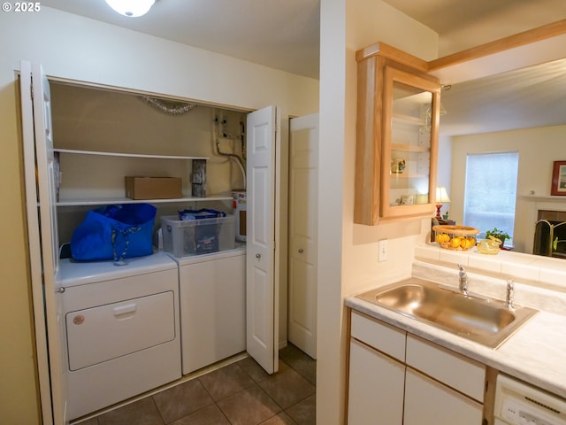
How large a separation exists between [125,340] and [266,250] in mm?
1113

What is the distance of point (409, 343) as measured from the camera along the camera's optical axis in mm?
1307

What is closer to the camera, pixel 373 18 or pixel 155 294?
pixel 373 18

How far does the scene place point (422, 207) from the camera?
1.66 m

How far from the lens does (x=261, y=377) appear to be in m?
2.31

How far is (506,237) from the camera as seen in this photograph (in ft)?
6.83

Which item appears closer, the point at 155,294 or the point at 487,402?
the point at 487,402

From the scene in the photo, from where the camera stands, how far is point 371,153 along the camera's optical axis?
1446 mm

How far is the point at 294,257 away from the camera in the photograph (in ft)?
8.68

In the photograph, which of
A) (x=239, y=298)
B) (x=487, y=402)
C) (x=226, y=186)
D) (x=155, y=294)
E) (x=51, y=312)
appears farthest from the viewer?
(x=226, y=186)

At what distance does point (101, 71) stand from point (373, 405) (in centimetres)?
229

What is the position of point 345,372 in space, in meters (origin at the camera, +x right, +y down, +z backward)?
(0.33, 0.85, -1.62)

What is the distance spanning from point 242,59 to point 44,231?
1.68 meters

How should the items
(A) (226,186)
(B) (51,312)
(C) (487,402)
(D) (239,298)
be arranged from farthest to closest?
(A) (226,186)
(D) (239,298)
(B) (51,312)
(C) (487,402)

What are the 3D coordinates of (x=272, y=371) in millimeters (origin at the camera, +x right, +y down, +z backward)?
(-77, 1208, -2324)

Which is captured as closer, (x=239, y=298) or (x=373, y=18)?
(x=373, y=18)

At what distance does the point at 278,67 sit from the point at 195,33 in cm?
74

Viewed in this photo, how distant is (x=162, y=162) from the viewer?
2.65m

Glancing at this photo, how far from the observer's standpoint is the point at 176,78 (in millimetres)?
1997

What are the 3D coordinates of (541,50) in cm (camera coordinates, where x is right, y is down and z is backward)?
(110, -69, -130)

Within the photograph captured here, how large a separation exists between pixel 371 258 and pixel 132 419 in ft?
5.87

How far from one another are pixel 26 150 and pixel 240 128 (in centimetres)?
190

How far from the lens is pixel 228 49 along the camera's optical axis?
209 centimetres
